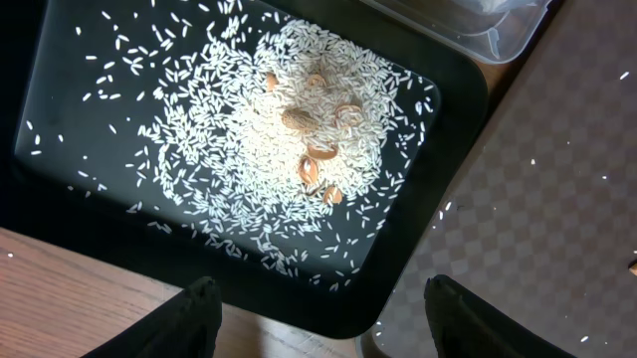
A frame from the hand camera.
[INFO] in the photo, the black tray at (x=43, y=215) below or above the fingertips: above
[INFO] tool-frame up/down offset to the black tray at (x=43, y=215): 3 cm down
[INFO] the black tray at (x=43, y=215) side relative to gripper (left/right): left
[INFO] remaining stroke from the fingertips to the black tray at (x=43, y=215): 9 cm
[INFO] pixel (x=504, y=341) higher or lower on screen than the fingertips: lower
